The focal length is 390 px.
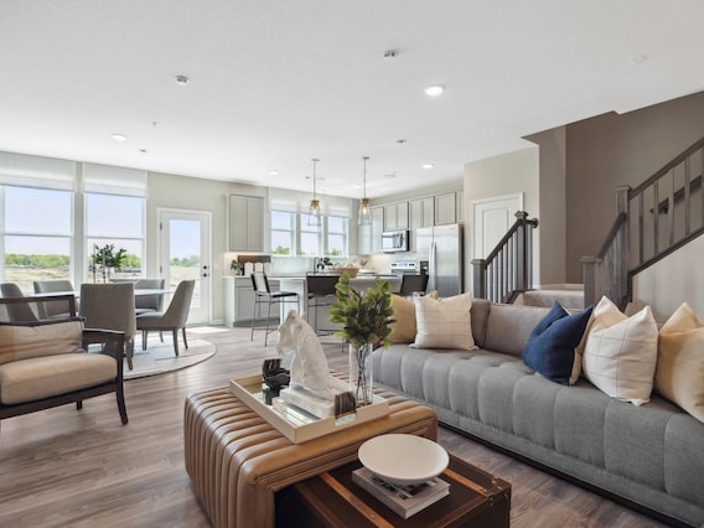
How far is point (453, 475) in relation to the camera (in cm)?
137

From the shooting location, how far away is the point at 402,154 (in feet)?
18.7

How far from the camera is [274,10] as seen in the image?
96.2 inches

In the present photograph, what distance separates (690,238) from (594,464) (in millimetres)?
2814

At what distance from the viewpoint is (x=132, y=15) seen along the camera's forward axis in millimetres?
2467

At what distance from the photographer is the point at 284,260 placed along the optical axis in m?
8.33

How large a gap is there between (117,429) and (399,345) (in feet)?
6.88

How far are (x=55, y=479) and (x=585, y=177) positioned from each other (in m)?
6.83

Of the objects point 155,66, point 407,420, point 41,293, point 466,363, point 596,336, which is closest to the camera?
point 407,420

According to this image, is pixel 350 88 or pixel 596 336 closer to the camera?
pixel 596 336

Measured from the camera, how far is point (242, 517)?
1310 mm

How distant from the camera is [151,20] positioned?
2519 mm

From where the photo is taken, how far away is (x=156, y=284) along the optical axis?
5620 millimetres

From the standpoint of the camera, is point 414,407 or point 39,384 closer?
point 414,407

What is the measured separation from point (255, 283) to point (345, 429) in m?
4.47

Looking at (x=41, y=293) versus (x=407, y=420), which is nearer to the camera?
(x=407, y=420)

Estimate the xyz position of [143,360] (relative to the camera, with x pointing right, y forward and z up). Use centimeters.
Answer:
(-245, 454, -113)

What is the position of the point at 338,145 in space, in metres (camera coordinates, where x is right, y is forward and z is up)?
(-0.18, 5.27, 1.60)

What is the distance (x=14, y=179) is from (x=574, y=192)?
8.26 meters

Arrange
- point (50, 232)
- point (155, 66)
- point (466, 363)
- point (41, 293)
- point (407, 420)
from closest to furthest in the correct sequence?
point (407, 420) < point (466, 363) < point (155, 66) < point (41, 293) < point (50, 232)

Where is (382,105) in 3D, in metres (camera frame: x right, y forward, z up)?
(0.30, 3.96, 1.60)

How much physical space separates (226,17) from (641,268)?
4.23 m

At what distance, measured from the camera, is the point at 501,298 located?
4.73 m
